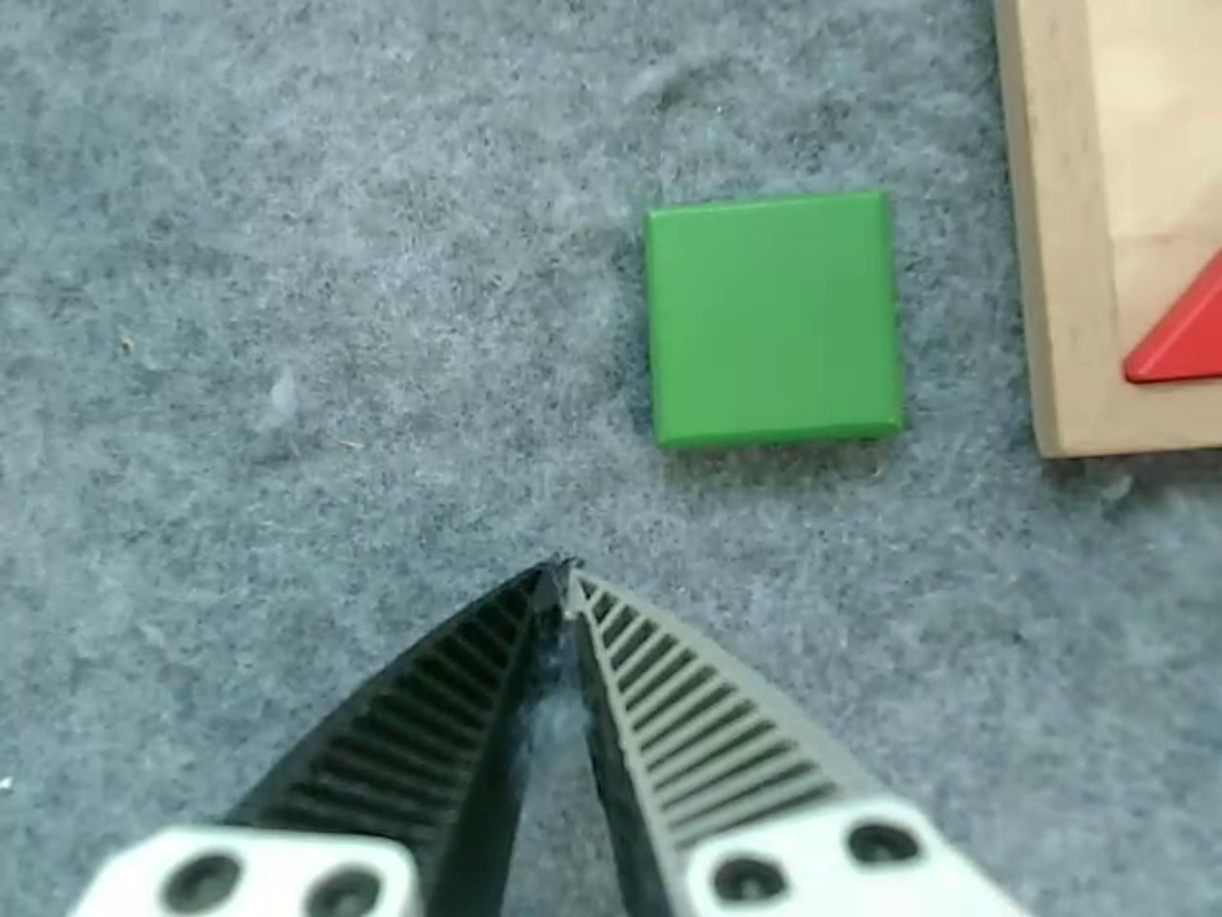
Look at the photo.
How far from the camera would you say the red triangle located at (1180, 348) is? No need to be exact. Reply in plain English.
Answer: That's 12 centimetres.
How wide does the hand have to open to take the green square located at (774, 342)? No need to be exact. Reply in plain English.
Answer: Around 3 centimetres across.
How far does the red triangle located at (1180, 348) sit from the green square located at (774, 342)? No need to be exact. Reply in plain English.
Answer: ~5 centimetres
